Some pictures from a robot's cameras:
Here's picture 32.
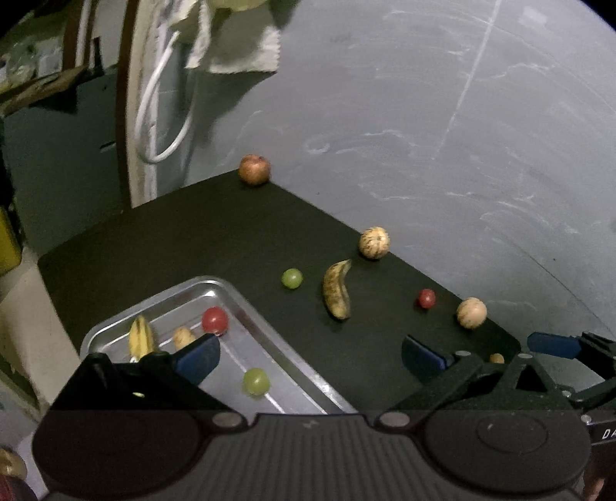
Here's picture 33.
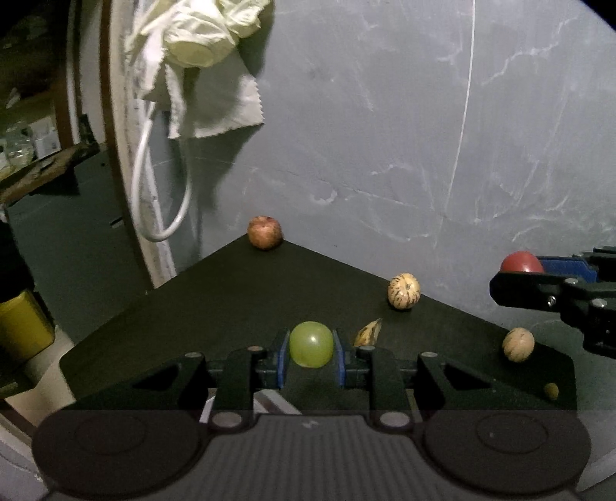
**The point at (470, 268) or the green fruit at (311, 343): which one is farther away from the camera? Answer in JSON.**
{"result": "point at (470, 268)"}

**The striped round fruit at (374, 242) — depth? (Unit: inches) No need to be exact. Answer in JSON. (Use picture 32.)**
{"result_in": 18}

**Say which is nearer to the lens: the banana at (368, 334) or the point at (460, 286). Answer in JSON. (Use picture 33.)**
{"result": "banana at (368, 334)"}

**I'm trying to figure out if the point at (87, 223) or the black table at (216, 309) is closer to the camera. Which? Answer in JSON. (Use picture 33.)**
{"result": "black table at (216, 309)"}

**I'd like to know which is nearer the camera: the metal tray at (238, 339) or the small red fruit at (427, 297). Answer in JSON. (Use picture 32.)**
{"result": "metal tray"}

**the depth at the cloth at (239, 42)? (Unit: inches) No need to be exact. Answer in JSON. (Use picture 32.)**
{"result_in": 16}

